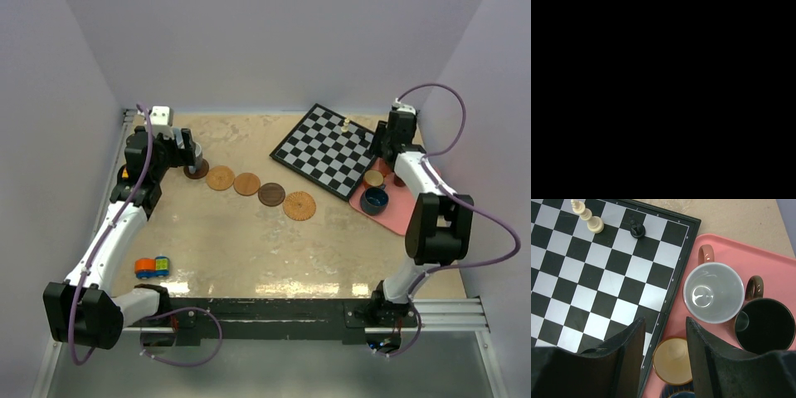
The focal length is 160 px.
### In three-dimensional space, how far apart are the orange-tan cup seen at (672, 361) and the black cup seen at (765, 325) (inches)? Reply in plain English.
The estimated distance from the black cup seen at (765, 325) to the orange-tan cup seen at (672, 361) is 5 inches.

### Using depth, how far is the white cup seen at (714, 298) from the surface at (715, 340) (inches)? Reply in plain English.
The distance from the white cup seen at (714, 298) to the surface at (715, 340) is 7 inches.

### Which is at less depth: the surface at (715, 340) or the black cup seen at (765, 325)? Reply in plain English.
Of the surface at (715, 340) and the black cup seen at (765, 325), the lower depth value goes to the surface at (715, 340).

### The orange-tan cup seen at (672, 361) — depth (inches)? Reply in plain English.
The depth at the orange-tan cup seen at (672, 361) is 8 inches.

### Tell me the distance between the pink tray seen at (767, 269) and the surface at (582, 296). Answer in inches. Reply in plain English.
The vector from the pink tray seen at (767, 269) to the surface at (582, 296) has a length of 12 inches.

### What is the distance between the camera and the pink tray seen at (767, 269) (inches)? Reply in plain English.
The photo places the pink tray seen at (767, 269) at a depth of 10 inches.

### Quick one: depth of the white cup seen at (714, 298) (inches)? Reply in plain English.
From the lens, the white cup seen at (714, 298) is about 10 inches away.

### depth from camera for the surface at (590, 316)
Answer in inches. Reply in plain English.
The depth of the surface at (590, 316) is 10 inches.

